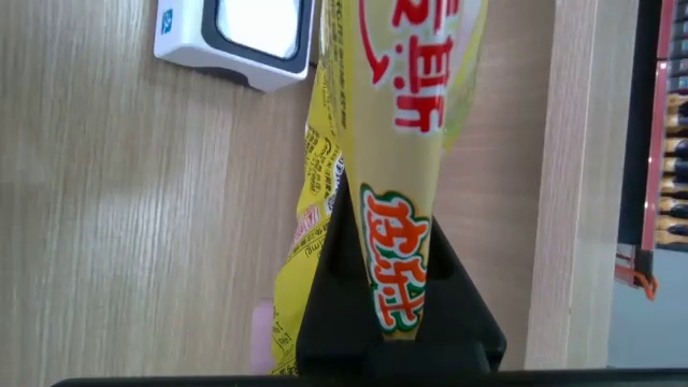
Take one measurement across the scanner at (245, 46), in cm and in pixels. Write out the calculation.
True span ≈ 12.3 cm
Edges: (154, 46), (310, 46)
Apparent span = 310 − 154 = 156 px
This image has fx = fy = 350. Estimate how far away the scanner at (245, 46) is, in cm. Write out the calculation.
Depth = focal length × true span ÷ apparent span = 350 × 12.3 ÷ 156 = 27.6 cm
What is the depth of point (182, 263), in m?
0.304
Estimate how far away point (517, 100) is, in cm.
41.1
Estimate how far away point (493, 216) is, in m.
0.424
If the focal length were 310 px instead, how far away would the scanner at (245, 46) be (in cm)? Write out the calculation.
Depth = focal length × true span ÷ apparent span = 310 × 12.3 ÷ 156 = 24.4 cm
